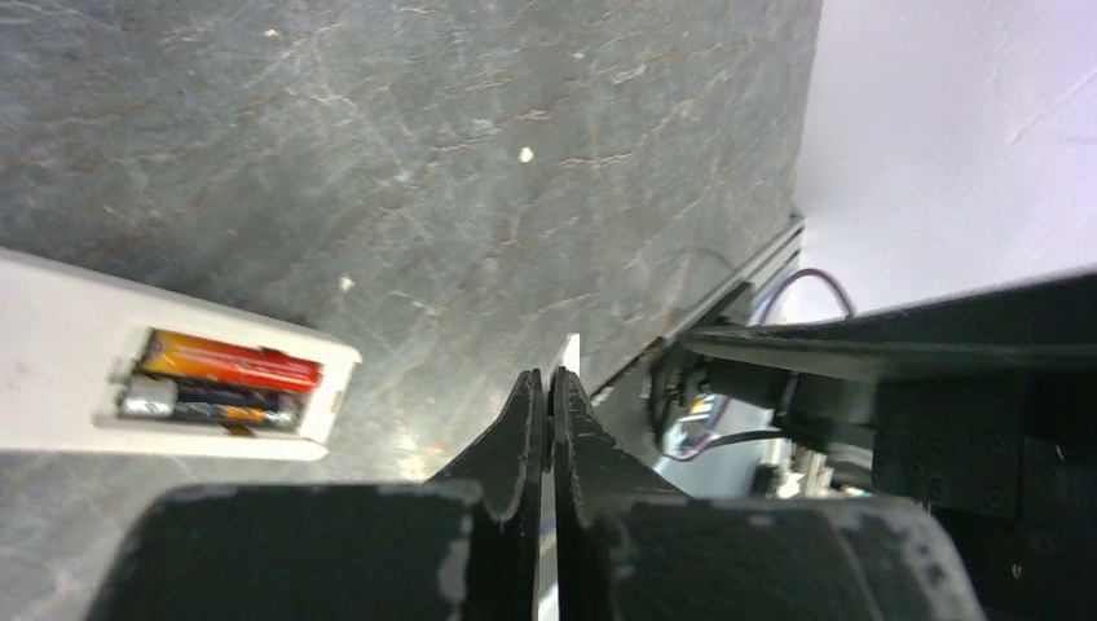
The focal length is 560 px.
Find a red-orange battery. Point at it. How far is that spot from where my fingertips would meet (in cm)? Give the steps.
Where the fingertips would meet: pixel (548, 384), depth ~ 14.9 cm
Red-orange battery: pixel (180, 355), depth ~ 12.6 cm
Forward = object depth - fingertip depth = 12.6 - 14.9 = -2.3 cm
Right of the fingertips ~ -8.4 cm
Down from the fingertips ~ -0.9 cm
Straight-line distance = sqrt(forward**2 + right**2 + down**2) = sqrt((-2.3)**2 + (-8.4)**2 + (-0.9)**2) = 8.8 cm
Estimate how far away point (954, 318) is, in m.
0.143
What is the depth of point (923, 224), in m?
0.611
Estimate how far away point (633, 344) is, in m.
0.372
